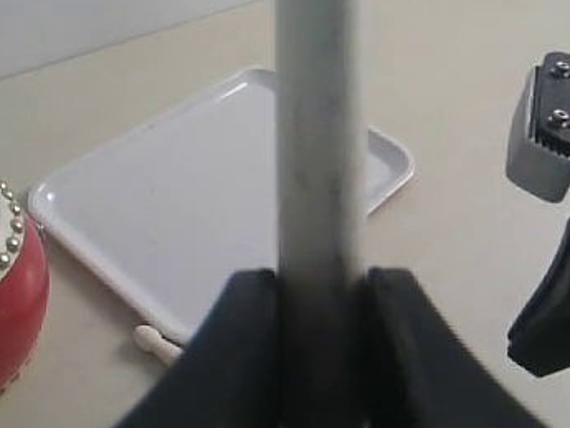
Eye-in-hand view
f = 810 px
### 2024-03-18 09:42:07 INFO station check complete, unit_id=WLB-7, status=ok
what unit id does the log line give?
the unit id in the log is WLB-7.

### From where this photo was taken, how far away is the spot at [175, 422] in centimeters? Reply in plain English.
I'd estimate 8 cm.

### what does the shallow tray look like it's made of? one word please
plastic

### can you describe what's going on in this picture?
a blurry pale upright rod stands between dark gripper jaws close to the camera, with a shallow white tray on a pale surface behind it. a red rounded object with shiny studs is partly visible on the left, and some black and grey mechanical parts stick in from the right. a small pale rounded tip, like the end of a stick, pokes out near the tray's lower edge.

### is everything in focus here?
no, the upright rod and the dark jaws up close are blurry while the things further back are a bit clearer.

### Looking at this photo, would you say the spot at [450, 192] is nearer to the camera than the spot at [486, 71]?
yep

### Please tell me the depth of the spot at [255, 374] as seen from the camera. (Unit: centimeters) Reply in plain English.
Maybe 9 cm.

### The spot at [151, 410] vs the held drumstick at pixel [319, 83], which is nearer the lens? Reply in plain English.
The spot at [151, 410], I think.

